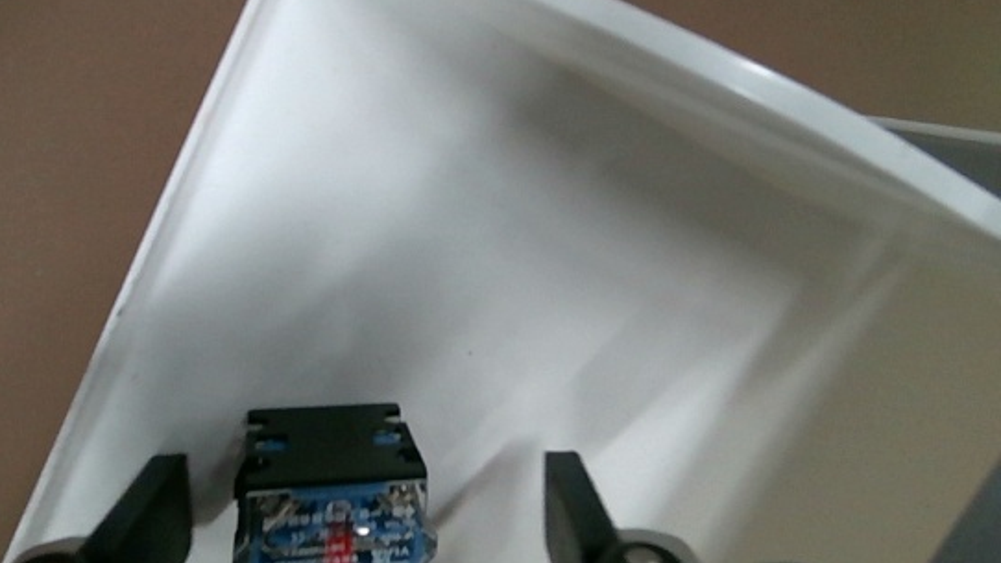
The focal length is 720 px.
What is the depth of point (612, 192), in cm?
15.3
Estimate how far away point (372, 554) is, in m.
0.13
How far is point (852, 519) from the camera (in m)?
0.14
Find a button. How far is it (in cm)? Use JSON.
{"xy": [331, 534], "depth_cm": 13.0}
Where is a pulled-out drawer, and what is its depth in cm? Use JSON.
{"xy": [429, 233], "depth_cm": 14.8}
